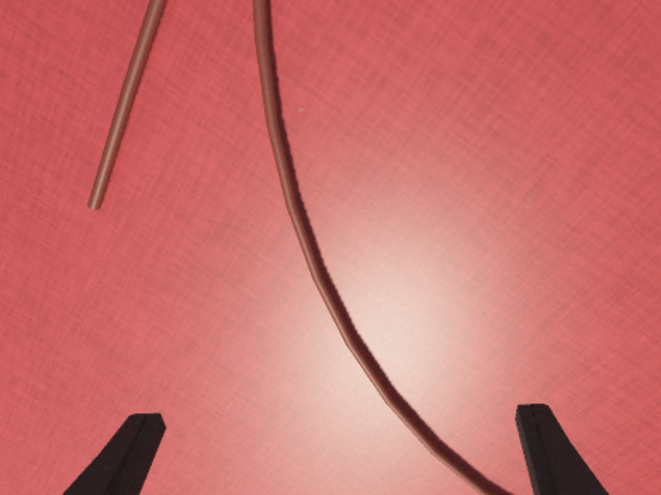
distance camera the surface at [535, 346]
a. 0.18 m
b. 0.27 m
a.

Depth to the surface at [483, 459], please.
a. 0.22 m
b. 0.31 m
a.

From the surface at [108, 87], how far is the surface at [535, 346]?
a. 0.70 m
b. 0.17 m
c. 0.35 m
b.

Tell me: the surface at [447, 28] or the surface at [377, 348], which is nearer the camera?
a. the surface at [447, 28]
b. the surface at [377, 348]
a.

what is distance of the surface at [502, 55] to the camera
a. 0.09 m
b. 0.14 m
b.

Depth to the surface at [113, 283], please.
a. 0.22 m
b. 0.42 m
a.

i need the depth for the surface at [108, 87]
a. 0.08 m
b. 0.05 m
c. 0.12 m
d. 0.18 m
d.

